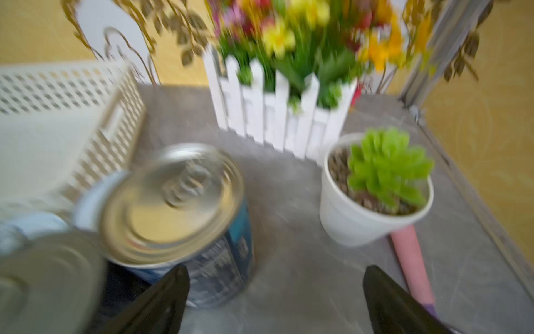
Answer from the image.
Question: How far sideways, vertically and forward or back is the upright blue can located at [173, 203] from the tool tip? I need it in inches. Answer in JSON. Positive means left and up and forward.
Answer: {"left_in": 2.2, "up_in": 0.9, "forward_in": 0.9}

